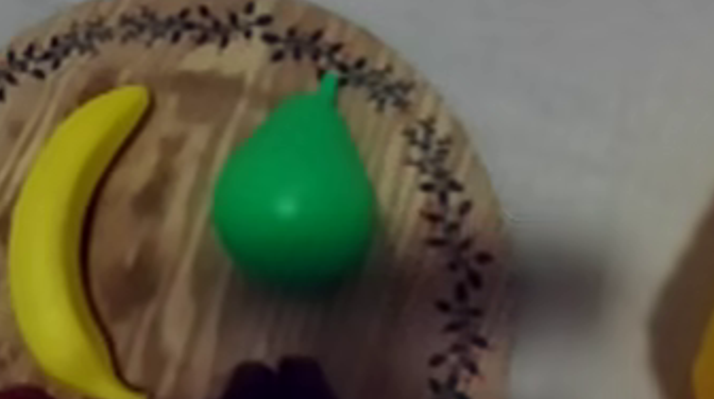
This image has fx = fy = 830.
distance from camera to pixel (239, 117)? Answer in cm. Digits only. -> 37.2
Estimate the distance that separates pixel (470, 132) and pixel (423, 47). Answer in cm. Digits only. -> 4.7
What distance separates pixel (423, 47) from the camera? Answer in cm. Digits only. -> 38.2
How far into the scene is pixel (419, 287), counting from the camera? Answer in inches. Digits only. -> 13.4
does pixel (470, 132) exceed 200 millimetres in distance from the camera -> yes
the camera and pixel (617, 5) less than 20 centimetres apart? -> no
